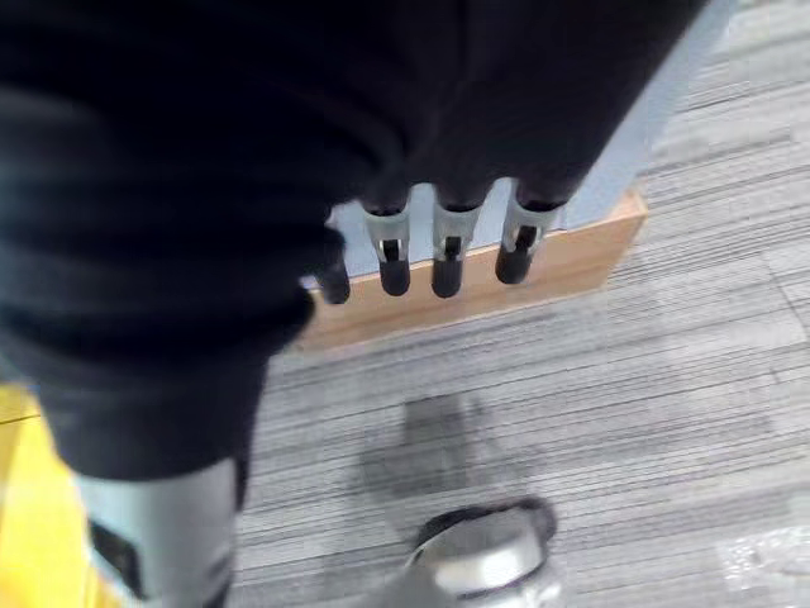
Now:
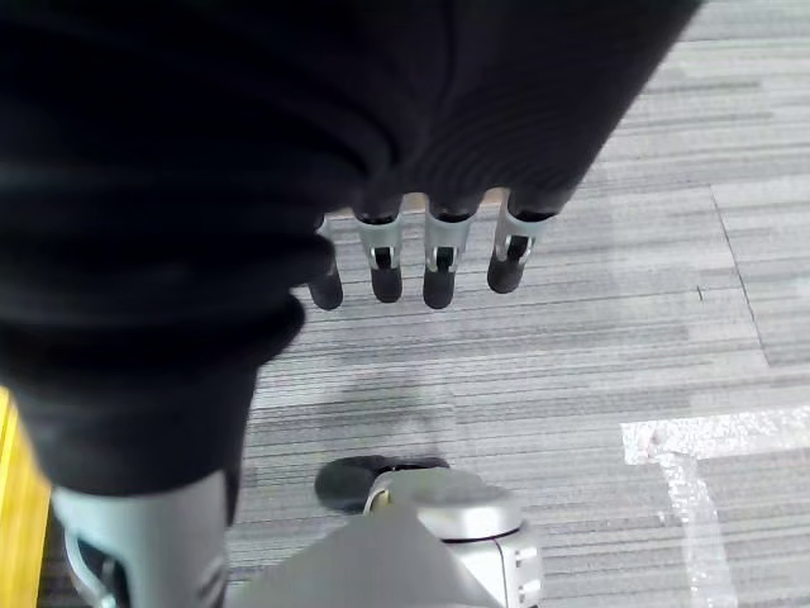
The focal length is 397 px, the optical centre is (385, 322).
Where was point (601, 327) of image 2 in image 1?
[671, 428]
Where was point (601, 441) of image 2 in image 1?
[696, 566]
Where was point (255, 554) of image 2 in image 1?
out of view
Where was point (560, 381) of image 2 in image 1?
[635, 497]
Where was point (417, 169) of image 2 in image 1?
on the gripper
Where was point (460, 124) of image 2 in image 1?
on the gripper
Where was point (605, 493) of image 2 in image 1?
out of view
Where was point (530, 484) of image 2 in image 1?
out of view
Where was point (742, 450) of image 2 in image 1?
out of view
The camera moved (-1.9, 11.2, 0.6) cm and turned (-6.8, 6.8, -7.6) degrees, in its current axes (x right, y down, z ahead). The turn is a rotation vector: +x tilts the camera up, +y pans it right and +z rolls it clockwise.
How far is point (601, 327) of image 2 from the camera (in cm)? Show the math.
In image 1: (671, 428)
Lens distortion: small
Corrected for the turn = (671, 428) rotated by (6.8, -6.8, 7.6) degrees = (587, 403)
Disparity in y = 403 - 327 = 76 px
Pixels from centre = 403 - 322 = 81 px
Depth = (focal length · move down - pixels from centre · move ahead) / disparity = (397 · 11.2 - 81 · 0.6) / 76 = (4446.4 - 48.6) / 76 = 4397.8 / 76 = 57.9 cm
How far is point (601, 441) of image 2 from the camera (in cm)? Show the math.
In image 1: (696, 566)
Lens distortion: small
Corrected for the turn = (696, 566) rotated by (6.8, -6.8, 7.6) degrees = (583, 521)
Disparity in y = 521 - 441 = 80 px
Pixels from centre = 521 - 322 = 199 px
Depth = (focal length · move down - pixels from centre · move ahead) / disparity = (397 · 11.2 - 199 · 0.6) / 80 = (4446.4 - 119.4) / 80 = 4327 / 80 = 54.1 cm
